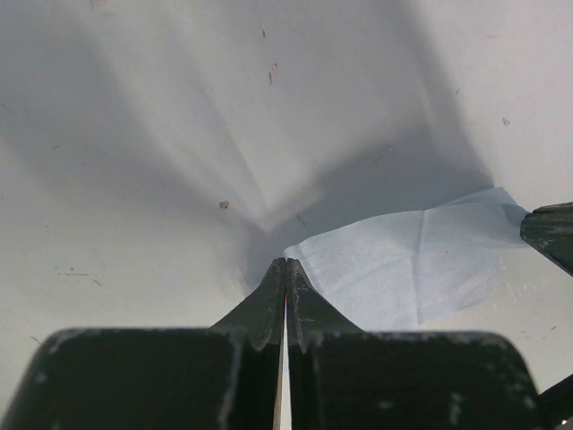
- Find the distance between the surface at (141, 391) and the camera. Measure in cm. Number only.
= 3.1
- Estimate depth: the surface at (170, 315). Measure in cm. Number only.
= 16.6
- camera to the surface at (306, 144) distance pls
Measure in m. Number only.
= 0.153
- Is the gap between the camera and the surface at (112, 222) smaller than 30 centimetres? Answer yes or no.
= Yes.
